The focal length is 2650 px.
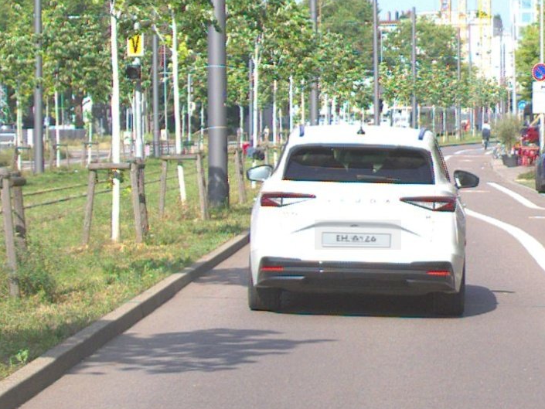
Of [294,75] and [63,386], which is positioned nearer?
[63,386]

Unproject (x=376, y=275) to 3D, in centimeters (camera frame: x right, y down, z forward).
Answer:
(83, 56, 2112)

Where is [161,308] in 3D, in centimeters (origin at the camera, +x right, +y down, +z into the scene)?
(-88, 82, 2107)

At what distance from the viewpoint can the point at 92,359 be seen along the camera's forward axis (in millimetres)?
16812

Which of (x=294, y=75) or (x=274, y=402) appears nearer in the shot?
(x=274, y=402)

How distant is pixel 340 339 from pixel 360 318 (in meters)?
2.23

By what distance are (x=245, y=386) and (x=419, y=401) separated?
1189mm

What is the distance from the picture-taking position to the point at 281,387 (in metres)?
15.6

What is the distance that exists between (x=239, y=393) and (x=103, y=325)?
146 inches

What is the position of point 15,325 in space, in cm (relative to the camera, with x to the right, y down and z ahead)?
(-182, 85, 1889)

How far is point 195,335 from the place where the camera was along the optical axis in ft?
63.0

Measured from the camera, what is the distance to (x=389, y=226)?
834 inches

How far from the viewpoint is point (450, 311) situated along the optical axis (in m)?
22.1

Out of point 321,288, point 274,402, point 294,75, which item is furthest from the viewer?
point 294,75

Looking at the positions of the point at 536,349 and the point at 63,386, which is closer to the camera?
the point at 63,386

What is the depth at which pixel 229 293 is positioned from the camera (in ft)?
78.1

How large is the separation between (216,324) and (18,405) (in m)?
6.43

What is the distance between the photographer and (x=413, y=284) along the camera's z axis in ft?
69.5

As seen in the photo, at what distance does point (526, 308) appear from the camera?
75.4 feet

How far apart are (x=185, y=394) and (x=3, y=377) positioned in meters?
1.02

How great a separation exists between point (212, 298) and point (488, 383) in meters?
7.07

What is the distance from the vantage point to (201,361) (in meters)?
17.1

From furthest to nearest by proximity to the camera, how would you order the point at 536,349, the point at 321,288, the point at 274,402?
1. the point at 321,288
2. the point at 536,349
3. the point at 274,402
